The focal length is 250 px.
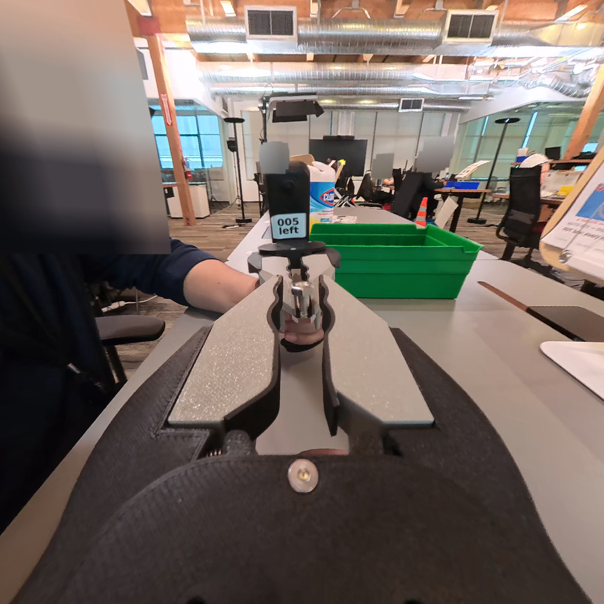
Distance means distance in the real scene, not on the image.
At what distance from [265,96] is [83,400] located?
1.704 m

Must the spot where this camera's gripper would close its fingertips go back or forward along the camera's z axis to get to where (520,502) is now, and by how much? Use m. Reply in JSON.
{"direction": "back", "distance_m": 0.103}

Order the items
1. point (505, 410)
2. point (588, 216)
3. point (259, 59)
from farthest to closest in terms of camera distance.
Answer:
point (259, 59), point (588, 216), point (505, 410)

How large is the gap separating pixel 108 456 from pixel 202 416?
2.0cm

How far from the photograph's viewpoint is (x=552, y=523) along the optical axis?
0.170 m

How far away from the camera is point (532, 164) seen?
2.529 meters

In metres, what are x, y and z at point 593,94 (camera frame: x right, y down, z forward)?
(4.771, -3.392, 4.144)

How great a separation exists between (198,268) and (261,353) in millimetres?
376

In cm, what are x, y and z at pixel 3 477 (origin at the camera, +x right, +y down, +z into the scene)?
(-26.2, 15.4, 22.2)

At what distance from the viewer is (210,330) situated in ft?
0.305

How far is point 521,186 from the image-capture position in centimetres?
229.1

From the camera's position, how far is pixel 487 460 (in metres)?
0.056

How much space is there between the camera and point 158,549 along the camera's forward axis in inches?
1.60

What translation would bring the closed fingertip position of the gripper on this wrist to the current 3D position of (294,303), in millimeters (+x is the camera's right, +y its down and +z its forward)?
(-4, 16, 12)

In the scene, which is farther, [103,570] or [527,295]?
[527,295]

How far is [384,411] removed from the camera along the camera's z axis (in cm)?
6.6

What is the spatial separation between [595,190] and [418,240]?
1.084ft

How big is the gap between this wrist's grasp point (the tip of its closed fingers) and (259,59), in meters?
6.652

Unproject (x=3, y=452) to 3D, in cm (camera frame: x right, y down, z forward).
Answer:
(-26.5, 13.4, 22.5)

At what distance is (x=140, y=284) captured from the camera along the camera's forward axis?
0.433 metres

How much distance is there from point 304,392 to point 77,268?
1.067ft

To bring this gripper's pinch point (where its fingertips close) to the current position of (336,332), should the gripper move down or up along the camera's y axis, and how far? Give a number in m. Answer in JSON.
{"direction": "down", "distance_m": 0.026}

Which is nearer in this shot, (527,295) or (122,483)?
(122,483)

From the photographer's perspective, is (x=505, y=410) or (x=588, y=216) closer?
(x=505, y=410)

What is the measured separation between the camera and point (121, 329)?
494 mm

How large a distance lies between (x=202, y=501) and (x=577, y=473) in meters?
0.296

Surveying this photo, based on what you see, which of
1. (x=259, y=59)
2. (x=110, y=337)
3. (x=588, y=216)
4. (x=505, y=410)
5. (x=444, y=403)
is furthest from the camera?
(x=259, y=59)
